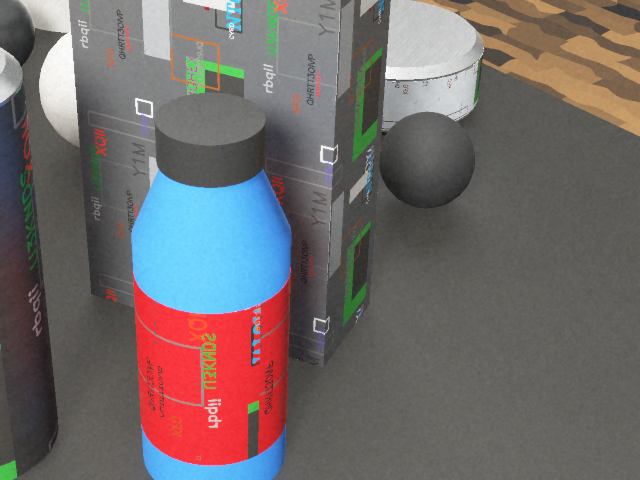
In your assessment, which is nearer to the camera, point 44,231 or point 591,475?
point 591,475

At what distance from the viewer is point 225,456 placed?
0.387 meters

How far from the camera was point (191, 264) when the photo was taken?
350 millimetres

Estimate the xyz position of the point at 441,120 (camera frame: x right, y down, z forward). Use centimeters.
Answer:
(4.9, -4.9, 52.5)

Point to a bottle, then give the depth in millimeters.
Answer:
[212, 296], 354 millimeters

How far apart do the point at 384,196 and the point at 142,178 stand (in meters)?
0.139

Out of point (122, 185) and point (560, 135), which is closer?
point (122, 185)

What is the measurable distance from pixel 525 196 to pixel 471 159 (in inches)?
1.58

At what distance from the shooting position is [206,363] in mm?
367

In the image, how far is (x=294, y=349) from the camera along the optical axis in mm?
453

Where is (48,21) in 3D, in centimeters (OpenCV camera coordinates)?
(-14.2, -11.4, 67.3)

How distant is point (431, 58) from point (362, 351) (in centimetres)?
17.6

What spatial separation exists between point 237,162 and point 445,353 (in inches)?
5.92

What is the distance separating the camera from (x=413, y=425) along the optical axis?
16.91 inches

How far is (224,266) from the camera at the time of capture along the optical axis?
0.351 m

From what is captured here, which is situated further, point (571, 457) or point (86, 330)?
point (86, 330)

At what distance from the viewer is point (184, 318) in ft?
1.178

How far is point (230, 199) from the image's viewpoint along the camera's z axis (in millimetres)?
348
